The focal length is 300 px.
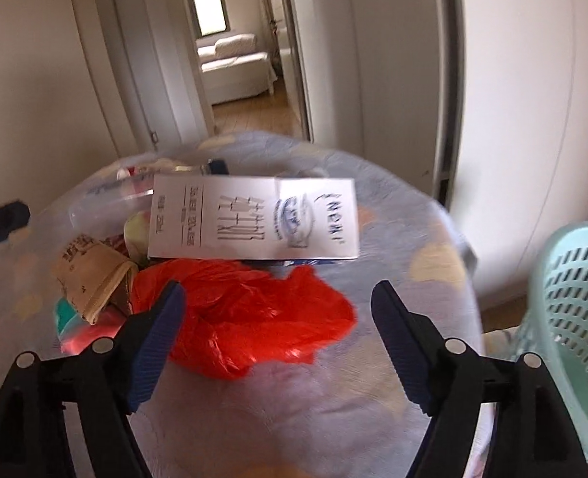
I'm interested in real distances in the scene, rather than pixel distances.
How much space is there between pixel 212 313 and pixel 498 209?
0.641 meters

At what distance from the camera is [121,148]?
103.8cm

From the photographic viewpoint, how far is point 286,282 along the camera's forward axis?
0.484 ft

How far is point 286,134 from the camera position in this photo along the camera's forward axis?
2.354 m

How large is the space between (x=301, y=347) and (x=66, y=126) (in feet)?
3.224

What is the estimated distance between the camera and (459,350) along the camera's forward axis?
0.073 meters

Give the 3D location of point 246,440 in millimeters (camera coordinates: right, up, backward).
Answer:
(-23, -107, -130)

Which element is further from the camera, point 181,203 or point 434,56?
point 434,56

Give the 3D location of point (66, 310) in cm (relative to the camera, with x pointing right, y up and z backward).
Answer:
(-15.5, -5.3, -15.5)

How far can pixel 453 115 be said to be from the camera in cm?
41.2

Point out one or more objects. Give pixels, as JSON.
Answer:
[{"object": "table", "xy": [402, 284]}]

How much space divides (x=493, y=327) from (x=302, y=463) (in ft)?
3.195

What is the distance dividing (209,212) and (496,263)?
0.788 m

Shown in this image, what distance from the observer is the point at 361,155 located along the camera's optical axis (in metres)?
1.063

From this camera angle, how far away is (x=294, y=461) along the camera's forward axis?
0.119 m

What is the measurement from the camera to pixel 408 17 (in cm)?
41.5

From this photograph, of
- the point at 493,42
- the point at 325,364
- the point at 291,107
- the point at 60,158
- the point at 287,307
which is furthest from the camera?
the point at 291,107

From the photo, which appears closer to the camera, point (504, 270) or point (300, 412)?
point (300, 412)
